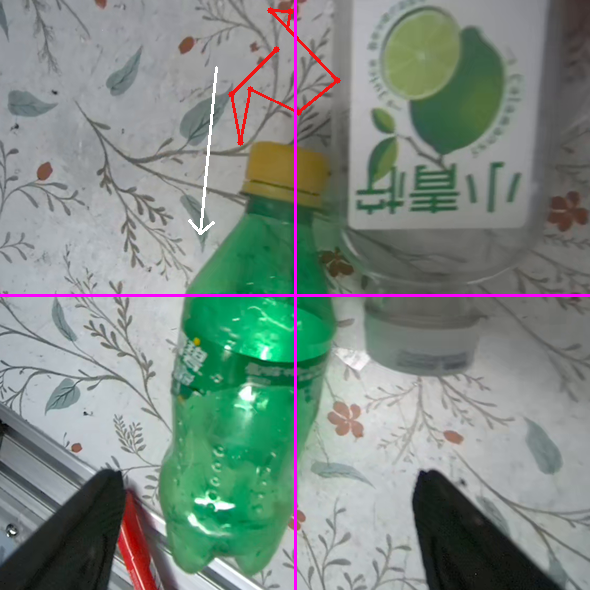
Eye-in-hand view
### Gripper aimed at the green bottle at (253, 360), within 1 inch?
Yes

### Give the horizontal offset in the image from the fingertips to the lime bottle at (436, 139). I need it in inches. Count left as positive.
-2.1

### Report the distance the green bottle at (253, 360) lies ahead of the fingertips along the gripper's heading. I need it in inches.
1.3

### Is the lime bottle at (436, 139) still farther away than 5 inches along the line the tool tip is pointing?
No

